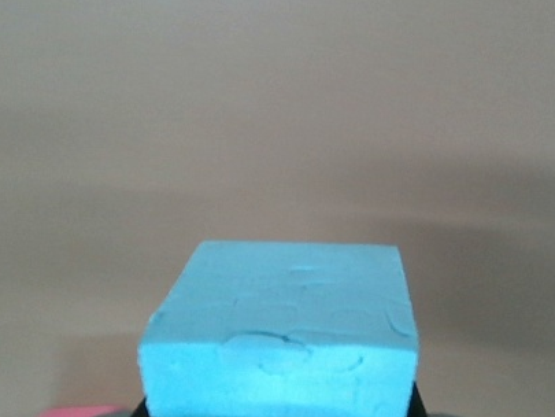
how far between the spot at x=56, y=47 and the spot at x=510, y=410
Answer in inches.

about 14.8 in

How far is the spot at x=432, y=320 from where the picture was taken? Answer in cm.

about 33.8 cm

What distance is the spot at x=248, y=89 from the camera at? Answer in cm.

about 31.8 cm

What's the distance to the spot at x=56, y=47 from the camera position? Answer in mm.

about 334 mm

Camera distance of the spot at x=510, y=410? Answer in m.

about 0.347 m

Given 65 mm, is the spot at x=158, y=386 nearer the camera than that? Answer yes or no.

no

